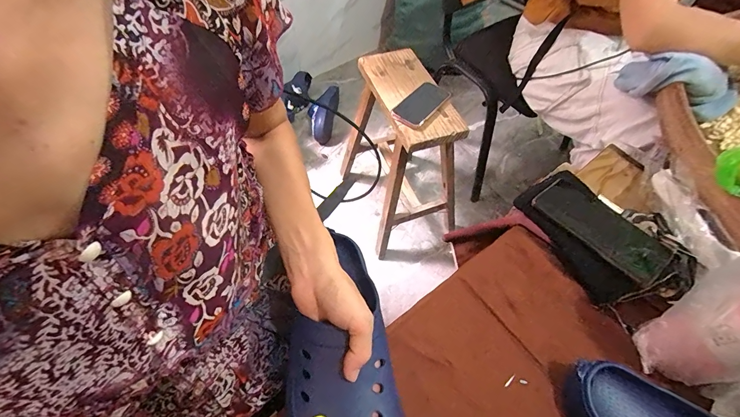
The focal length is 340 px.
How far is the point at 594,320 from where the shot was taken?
0.429 m

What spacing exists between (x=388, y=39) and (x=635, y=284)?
5.957 ft

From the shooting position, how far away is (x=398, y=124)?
0.828 meters

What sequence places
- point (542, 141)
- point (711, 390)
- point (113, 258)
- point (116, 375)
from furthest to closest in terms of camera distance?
point (542, 141) > point (711, 390) > point (116, 375) > point (113, 258)

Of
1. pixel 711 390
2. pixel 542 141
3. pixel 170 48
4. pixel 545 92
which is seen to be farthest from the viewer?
pixel 542 141

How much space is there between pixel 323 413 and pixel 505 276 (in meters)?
0.283

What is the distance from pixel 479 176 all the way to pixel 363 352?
3.198ft

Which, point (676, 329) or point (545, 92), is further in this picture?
point (545, 92)

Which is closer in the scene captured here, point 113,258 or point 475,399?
point 113,258

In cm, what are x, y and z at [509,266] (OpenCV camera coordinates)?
(19.1, 7.9, 46.5)

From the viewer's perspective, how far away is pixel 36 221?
0.552 ft

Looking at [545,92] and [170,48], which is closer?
[170,48]

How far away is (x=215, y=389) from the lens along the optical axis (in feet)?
1.259

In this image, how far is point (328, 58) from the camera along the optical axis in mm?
1866

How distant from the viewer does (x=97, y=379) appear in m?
0.252

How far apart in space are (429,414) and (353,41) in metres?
1.876

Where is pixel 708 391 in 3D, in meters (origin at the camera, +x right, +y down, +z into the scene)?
(0.374, 0.201, 0.376)

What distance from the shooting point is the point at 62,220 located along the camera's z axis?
177mm

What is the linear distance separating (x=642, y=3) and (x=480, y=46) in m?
0.546

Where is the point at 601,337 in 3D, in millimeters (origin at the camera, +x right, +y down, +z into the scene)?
(285, 158, 419)

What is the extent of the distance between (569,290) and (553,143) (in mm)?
1261

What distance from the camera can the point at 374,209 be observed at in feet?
4.339

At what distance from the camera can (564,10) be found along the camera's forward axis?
90.4 centimetres
